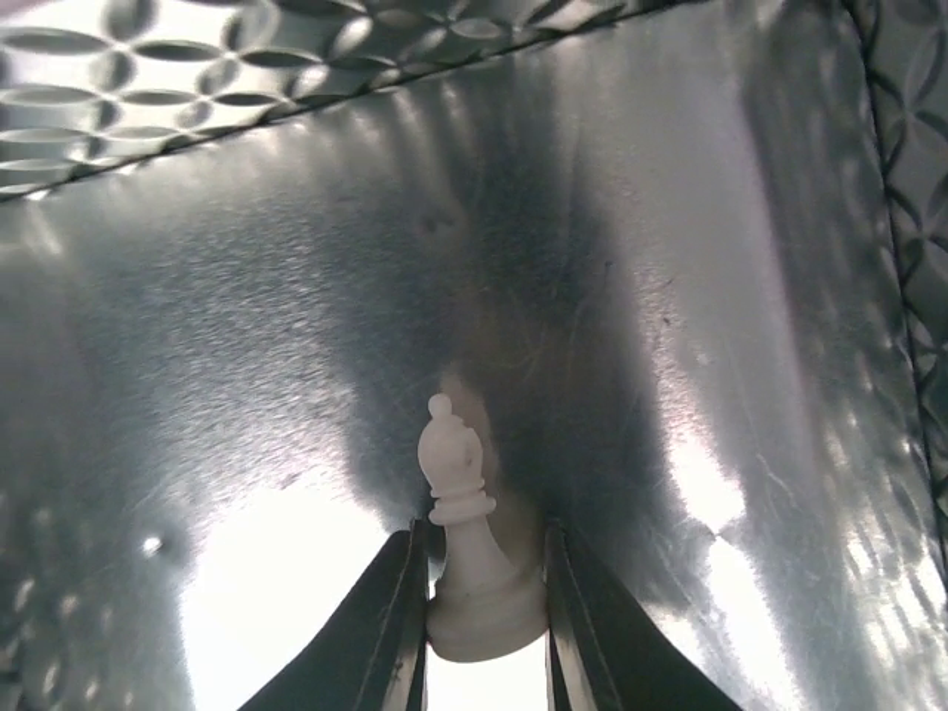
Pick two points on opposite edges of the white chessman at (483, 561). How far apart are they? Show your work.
Actual span ~ 3.3 cm
Edge pixels: (477, 437), (489, 659)
Apparent span = sqrt((489 - 477)**2 + (659 - 437)**2) = 222 px
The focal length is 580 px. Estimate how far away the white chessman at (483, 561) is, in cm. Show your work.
Distance from the camera = focal length * actual span / apparent span = 580 * 3.3 / 222 = 8.6 cm
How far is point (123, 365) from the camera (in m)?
0.102
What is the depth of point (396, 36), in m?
0.075
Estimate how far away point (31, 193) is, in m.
0.098
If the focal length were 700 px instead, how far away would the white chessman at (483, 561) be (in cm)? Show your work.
Distance from the camera = focal length * actual span / apparent span = 700 * 3.3 / 222 = 10.4 cm
